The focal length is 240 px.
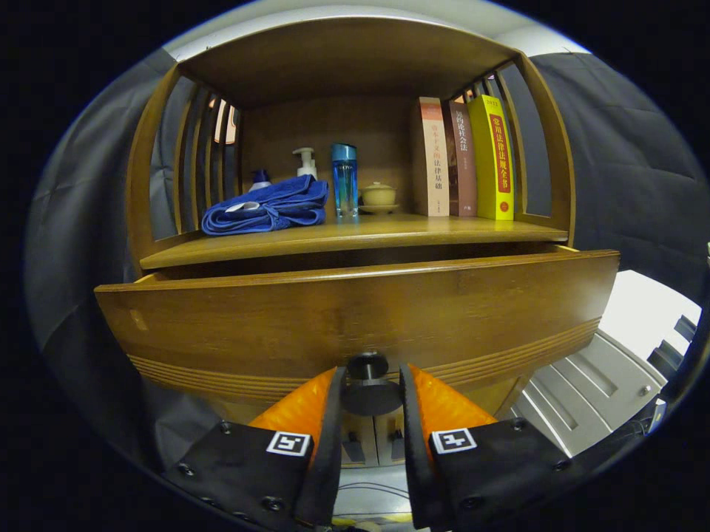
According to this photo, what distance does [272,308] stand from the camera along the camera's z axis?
0.476ft

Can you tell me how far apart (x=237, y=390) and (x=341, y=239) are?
18.0cm

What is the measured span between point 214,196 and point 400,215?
37.3cm

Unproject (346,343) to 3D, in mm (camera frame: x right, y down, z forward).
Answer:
(-6, 60, 155)

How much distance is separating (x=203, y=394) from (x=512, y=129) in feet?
1.920

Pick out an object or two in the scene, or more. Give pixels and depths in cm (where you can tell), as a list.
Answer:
- drawer (356,309): 14.8 cm
- white pump bottle (305,161): 49.0 cm
- smaller bottle (259,179): 49.0 cm
- wooden cabinet (539,133)
- folded blue towel (265,207): 29.6 cm
- round dark knob (368,376)

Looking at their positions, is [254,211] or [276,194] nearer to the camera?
[254,211]

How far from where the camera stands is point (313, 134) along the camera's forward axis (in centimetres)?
49.7

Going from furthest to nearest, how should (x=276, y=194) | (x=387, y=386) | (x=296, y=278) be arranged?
(x=276, y=194) → (x=296, y=278) → (x=387, y=386)

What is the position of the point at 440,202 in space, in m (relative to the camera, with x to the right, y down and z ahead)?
(0.148, -0.131, 0.394)

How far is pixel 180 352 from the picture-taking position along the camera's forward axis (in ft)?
0.501

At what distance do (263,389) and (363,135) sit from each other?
592 millimetres

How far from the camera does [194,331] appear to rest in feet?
0.484

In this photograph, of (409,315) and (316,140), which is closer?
(409,315)

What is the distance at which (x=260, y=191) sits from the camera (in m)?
0.352

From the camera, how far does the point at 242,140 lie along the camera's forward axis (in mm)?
489

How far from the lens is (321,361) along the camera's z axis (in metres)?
0.158

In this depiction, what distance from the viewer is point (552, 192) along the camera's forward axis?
0.233 meters
